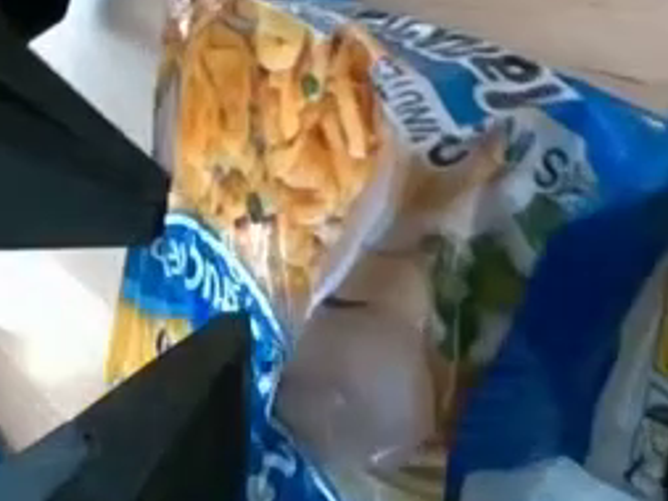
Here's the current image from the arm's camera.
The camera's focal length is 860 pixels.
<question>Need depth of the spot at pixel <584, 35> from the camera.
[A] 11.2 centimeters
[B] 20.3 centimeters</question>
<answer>[A]</answer>
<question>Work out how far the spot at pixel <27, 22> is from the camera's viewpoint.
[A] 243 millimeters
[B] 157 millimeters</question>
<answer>[A]</answer>
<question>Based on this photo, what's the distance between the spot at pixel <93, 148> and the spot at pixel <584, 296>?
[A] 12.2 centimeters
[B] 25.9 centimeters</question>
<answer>[A]</answer>
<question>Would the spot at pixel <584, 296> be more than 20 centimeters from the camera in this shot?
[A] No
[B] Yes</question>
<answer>[A]</answer>
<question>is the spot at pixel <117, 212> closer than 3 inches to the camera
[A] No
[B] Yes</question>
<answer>[A]</answer>
